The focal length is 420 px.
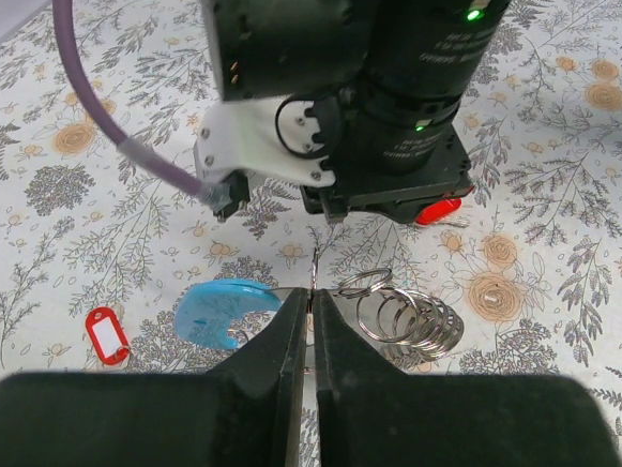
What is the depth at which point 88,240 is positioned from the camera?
35.4cm

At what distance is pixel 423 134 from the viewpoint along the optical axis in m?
0.203

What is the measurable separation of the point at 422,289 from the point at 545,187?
0.151m

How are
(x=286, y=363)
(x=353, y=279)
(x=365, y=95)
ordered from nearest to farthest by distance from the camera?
(x=286, y=363)
(x=365, y=95)
(x=353, y=279)

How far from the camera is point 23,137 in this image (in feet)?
1.363

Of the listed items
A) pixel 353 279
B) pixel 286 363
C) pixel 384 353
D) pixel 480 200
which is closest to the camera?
pixel 286 363

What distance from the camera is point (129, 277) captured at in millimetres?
335

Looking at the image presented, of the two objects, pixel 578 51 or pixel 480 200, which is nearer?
pixel 480 200

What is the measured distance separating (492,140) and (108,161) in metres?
0.362

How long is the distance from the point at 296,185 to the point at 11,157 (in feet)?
0.912

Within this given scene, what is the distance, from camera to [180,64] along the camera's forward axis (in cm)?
45.9

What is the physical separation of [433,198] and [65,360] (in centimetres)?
28.4

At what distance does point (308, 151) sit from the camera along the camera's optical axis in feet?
0.755

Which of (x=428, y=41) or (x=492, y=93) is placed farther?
(x=492, y=93)

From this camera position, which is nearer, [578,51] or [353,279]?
[353,279]

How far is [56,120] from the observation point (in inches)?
16.71

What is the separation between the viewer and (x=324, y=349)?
89 mm

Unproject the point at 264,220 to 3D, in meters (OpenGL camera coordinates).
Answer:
(-0.039, 0.011, -0.356)

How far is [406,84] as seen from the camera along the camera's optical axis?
0.177 meters

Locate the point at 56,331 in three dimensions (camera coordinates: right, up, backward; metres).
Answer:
(-0.193, -0.074, -0.315)

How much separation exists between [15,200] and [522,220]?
1.464 feet

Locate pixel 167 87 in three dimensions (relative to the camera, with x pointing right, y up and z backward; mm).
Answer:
(-151, 153, -442)

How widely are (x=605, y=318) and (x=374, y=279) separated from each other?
0.569 feet
